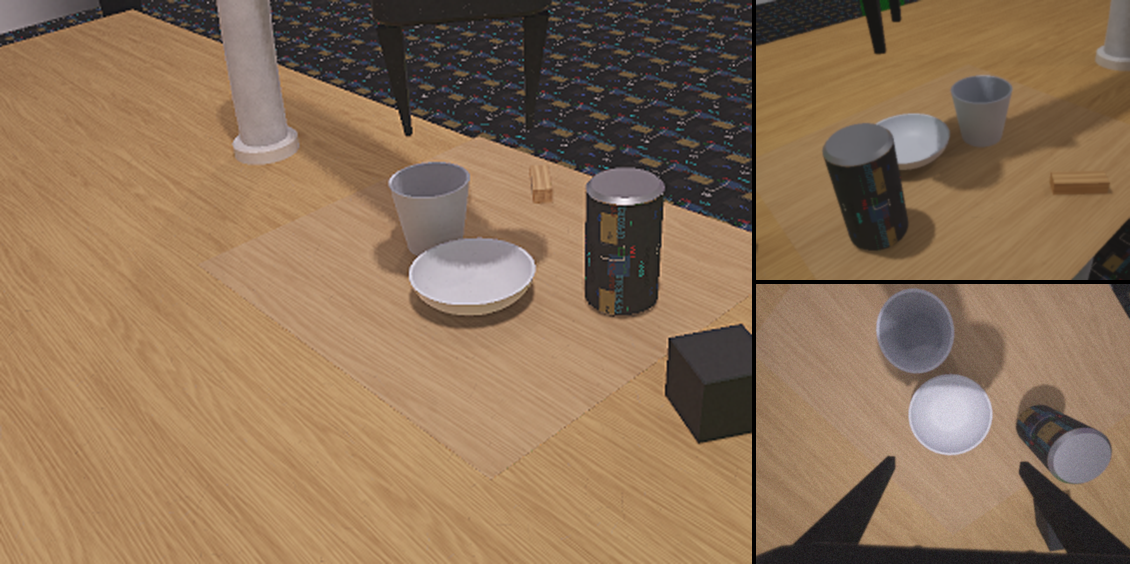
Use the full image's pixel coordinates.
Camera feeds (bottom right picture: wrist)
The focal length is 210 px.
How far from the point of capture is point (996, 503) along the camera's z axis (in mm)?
380

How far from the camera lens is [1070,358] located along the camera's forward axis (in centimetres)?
30.3

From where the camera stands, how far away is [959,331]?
0.976 feet

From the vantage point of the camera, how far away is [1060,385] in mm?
314

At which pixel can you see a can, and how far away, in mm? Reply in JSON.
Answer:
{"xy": [1064, 444], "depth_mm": 213}

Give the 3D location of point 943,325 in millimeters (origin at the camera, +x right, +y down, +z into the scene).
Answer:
(1, -122, 261)

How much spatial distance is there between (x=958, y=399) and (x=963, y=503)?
194 millimetres

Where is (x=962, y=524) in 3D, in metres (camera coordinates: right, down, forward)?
(0.037, 0.191, 0.396)

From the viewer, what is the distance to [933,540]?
411 millimetres

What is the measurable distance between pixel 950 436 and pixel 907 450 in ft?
0.255

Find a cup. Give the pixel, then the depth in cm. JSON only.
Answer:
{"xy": [915, 330], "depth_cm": 29.5}

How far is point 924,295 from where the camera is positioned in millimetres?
220

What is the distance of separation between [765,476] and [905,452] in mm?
261

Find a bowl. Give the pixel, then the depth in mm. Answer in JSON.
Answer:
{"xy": [950, 414], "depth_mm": 329}

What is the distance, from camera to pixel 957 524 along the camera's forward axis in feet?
1.301

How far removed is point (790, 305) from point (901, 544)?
441mm

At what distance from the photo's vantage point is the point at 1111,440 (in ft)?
1.107
